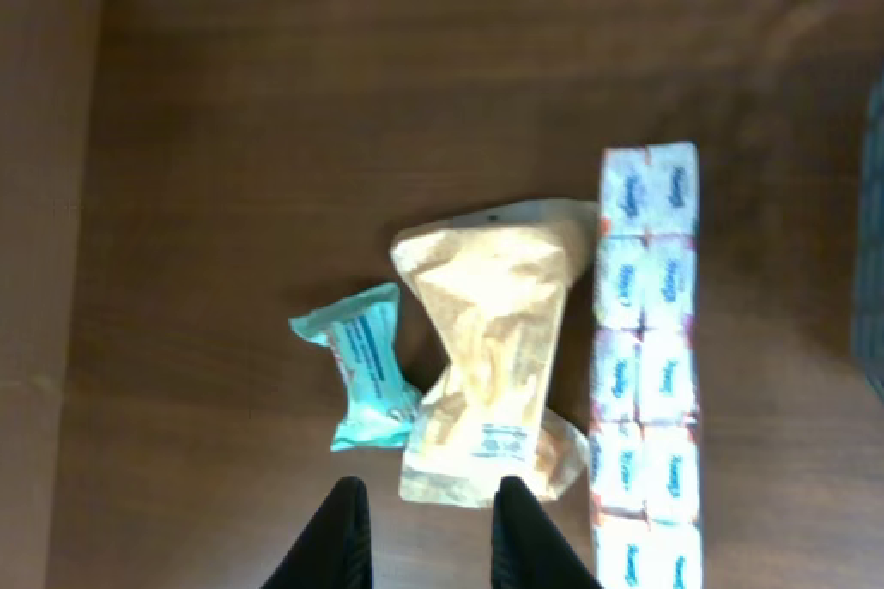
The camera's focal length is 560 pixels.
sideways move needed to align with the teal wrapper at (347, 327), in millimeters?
Left by 78 mm.

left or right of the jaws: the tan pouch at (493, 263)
Right.

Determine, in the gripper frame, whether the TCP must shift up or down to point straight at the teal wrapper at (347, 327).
Down.

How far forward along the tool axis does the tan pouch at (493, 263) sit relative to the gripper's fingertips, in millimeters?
294 mm.

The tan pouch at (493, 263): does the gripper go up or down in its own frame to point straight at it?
Down.

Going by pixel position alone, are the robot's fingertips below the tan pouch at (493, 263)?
Yes.

